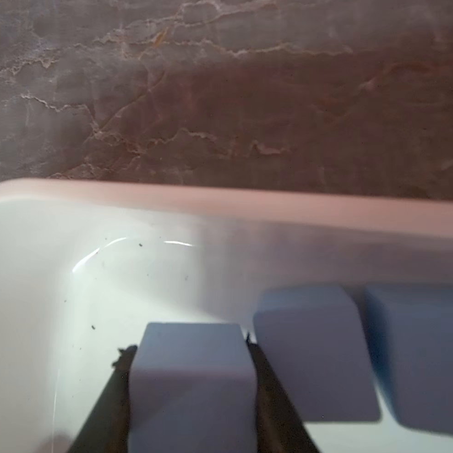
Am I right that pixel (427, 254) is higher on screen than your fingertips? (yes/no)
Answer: Yes.
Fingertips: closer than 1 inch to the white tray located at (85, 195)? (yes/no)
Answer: no
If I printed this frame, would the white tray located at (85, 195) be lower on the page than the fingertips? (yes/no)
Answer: No.
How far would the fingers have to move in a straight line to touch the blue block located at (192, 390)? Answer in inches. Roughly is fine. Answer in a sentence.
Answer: Measured at the fingertips, my distance to the blue block located at (192, 390) is 1 inch.
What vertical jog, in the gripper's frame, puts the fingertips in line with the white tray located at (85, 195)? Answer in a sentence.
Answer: The up/down move of the end effector in its own frame that lines it up with the white tray located at (85, 195) is 5.2 cm up.
